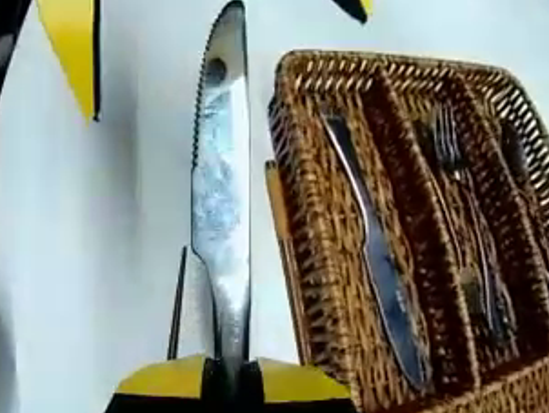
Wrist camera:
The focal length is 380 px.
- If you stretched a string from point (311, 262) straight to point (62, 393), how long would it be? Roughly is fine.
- It comes to 17 cm.
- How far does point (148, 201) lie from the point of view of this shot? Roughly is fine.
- Its depth is about 25 cm.
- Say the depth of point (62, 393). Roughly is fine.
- Depth: 19 cm.
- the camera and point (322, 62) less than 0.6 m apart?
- Yep
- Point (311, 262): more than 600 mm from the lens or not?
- Nope
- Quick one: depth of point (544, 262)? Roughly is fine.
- I'd say 28 cm.
